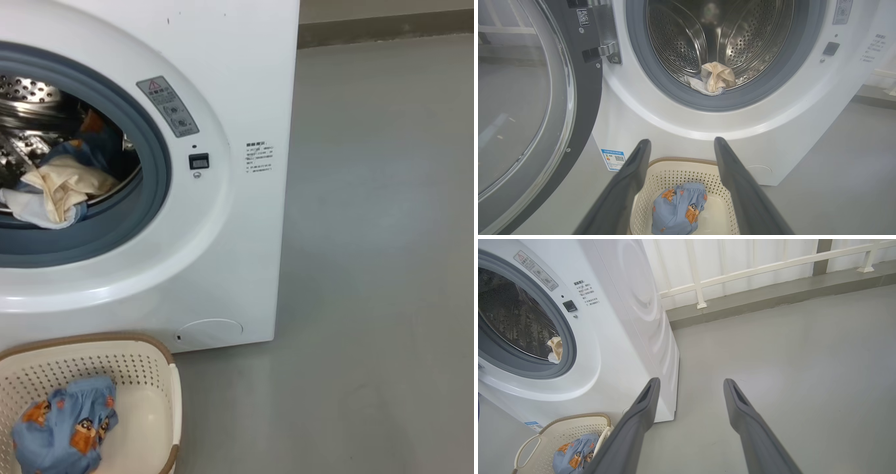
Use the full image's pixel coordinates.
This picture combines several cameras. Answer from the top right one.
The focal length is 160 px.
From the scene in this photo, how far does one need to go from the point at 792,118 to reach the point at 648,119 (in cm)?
32.6

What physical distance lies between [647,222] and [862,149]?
1017 millimetres

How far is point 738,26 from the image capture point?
0.55m

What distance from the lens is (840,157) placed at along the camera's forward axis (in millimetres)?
688

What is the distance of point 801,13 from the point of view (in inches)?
10.15

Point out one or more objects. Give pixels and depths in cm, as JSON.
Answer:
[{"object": "steel drum", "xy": [687, 36], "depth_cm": 58.2}]

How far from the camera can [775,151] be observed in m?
0.43

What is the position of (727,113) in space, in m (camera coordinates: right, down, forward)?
(0.097, -0.001, 0.381)

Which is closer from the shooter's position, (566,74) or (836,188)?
(566,74)

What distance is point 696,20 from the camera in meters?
0.54

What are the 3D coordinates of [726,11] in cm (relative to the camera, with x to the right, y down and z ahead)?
(13.1, -33.9, 52.3)

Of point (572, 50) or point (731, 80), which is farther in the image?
point (731, 80)

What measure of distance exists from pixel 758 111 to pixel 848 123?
0.96 metres

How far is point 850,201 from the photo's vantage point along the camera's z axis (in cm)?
52.6

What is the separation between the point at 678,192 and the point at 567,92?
35.1 centimetres

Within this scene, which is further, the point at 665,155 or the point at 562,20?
the point at 665,155

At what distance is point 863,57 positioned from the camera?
0.875ft

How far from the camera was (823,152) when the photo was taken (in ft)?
2.31
